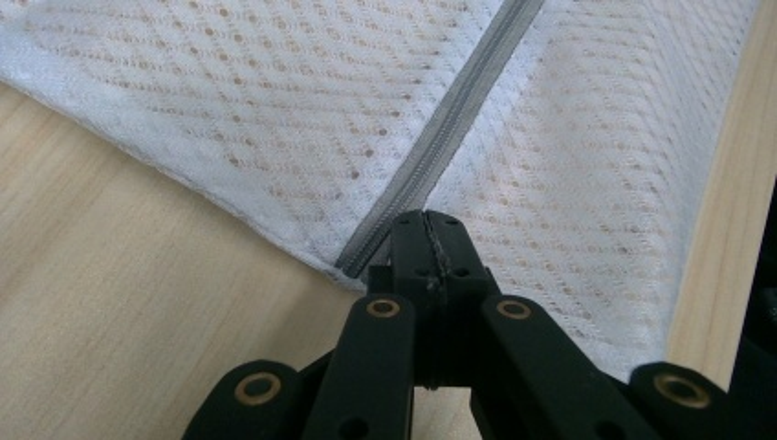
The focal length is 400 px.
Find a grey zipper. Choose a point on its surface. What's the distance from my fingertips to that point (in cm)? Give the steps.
Where the fingertips would meet: at (424, 242), depth ≈ 11.2 cm
Grey zipper: at (413, 180), depth ≈ 11.6 cm
Forward = object depth − fingertip depth = 11.6 − 11.2 = 0.4 cm
Right of the fingertips ≈ -0.3 cm
Down from the fingertips ≈ -1.8 cm
Total distance = √(forward² + right² + down²) = √(0.4² + (-0.3)² + (-1.8)²) = 1.9 cm
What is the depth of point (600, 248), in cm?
12.7
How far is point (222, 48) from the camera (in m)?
0.118
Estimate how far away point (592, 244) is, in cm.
12.6
